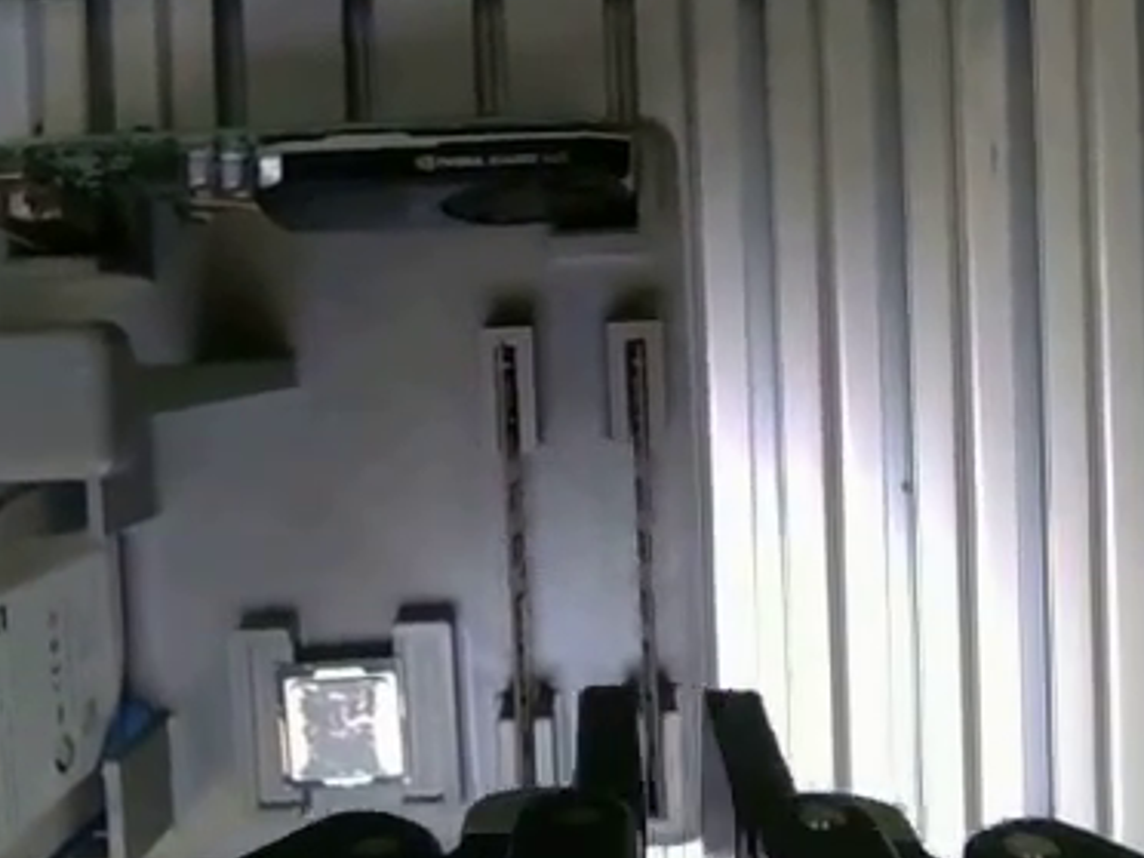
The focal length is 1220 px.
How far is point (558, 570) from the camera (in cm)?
36.1
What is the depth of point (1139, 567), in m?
0.368
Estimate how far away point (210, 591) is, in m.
0.360
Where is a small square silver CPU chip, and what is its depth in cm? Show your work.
Position in the image: (342, 708)
Edges: (340, 664), (346, 787)
Span in pixels = sqrt((346 - 340)^2 + (787 - 664)^2) = 123 px
Actual span ≈ 3.6 cm
Distance from the camera = focal length * actual span / span in pixels = 1220 * 3.6 / 123 = 35.7 cm
